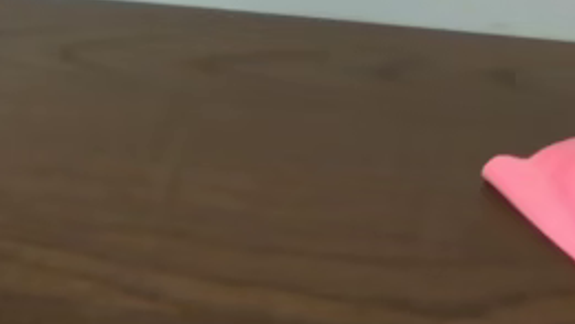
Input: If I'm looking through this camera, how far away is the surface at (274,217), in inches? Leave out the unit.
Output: 15.2
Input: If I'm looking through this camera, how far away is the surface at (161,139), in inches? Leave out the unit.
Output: 17.5
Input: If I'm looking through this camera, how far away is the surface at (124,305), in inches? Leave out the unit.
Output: 13.0
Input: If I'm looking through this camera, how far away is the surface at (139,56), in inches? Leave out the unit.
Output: 21.1
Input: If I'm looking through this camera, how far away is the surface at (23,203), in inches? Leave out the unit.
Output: 15.3
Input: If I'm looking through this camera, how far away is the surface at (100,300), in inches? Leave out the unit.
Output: 13.1
